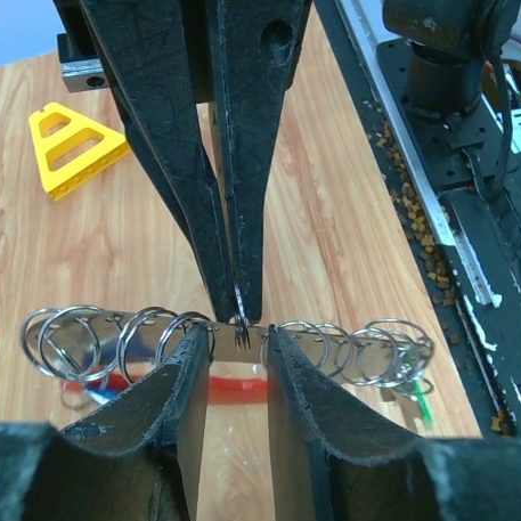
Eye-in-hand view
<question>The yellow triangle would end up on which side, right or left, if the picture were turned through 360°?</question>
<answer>Left</answer>
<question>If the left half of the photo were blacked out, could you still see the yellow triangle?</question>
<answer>No</answer>
